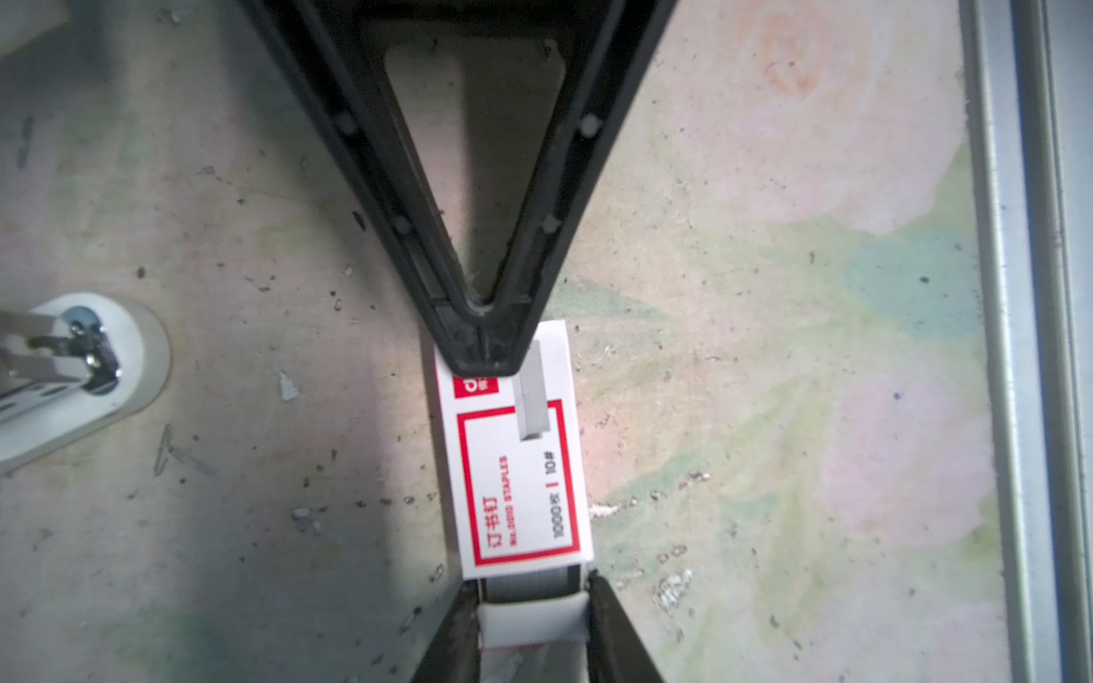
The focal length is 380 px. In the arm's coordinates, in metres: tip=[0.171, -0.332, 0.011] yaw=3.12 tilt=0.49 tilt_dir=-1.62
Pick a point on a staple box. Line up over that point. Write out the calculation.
Staple box: at (519, 473)
Going straight down, the gripper lands at: (528, 594)
Offset right in the image ≈ -0.003 m
Offset up in the image ≈ 0.028 m
Image right, in the arm's axes = (cos(yaw), sin(yaw)) = (cos(3.12), sin(3.12)) = (-1.000, 0.022)
Image up, in the arm's axes = (-sin(yaw), cos(yaw)) = (-0.022, -1.000)
Move = offset right × image right + offset up × image up = -0.003 × (-1.000, 0.022) + 0.028 × (-0.022, -1.000) = (0.002, -0.028) m
Target = tip + move = (0.171, -0.332) + (0.002, -0.028) = (0.173, -0.360) m
Length of the move = √(0.002² + (-0.028)²) = 0.028 m
Already lined up (within 0.02 m)? 0.028 ≥ 0.02, so no
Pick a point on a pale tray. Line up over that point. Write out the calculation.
Pale tray: at (533, 618)
Going straight down, the gripper lands at: (528, 594)
Offset right in the image ≈ 0.001 m
Offset up in the image ≈ -0.002 m
Image right, in the arm's axes = (cos(yaw), sin(yaw)) = (cos(3.12), sin(3.12)) = (-1.000, 0.022)
Image up, in the arm's axes = (-sin(yaw), cos(yaw)) = (-0.022, -1.000)
Move = offset right × image right + offset up × image up = 0.001 × (-1.000, 0.022) + (-0.002) × (-0.022, -1.000) = (-0.001, 0.002) m
Target = tip + move = (0.171, -0.332) + (-0.001, 0.002) = (0.170, -0.330) m
Length of the move = √((-0.001)² + 0.002²) = 0.002 m
Already lined up (within 0.02 m)? 0.002 < 0.02, so yes
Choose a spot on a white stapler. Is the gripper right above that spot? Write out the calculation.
White stapler: at (135, 365)
Going straight down, the gripper lands at: (528, 594)
Offset right in the image ≈ -0.091 m
Offset up in the image ≈ 0.052 m
Image right, in the arm's axes = (cos(yaw), sin(yaw)) = (cos(3.12), sin(3.12)) = (-1.000, 0.022)
Image up, in the arm's axes = (-sin(yaw), cos(yaw)) = (-0.022, -1.000)
Move = offset right × image right + offset up × image up = -0.091 × (-1.000, 0.022) + 0.052 × (-0.022, -1.000) = (0.090, -0.054) m
Target = tip + move = (0.171, -0.332) + (0.090, -0.054) = (0.261, -0.386) m
Length of the move = √(0.090² + (-0.054)²) = 0.105 m
Lined up (within 0.02 m)? 0.105 ≥ 0.02, so no
